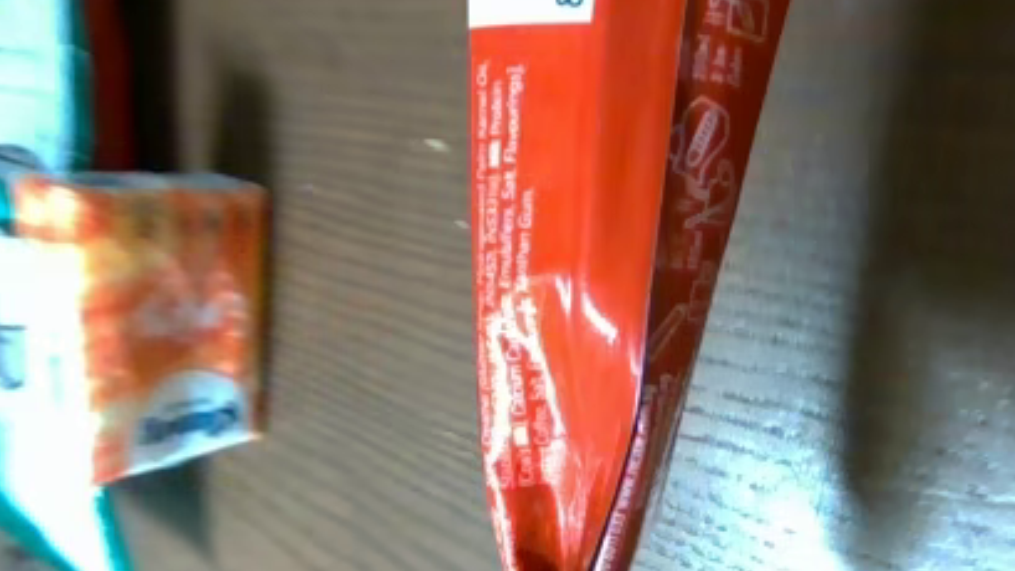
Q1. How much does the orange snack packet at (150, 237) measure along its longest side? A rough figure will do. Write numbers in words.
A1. seven centimetres

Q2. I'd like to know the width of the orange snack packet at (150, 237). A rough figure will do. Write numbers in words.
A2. five centimetres

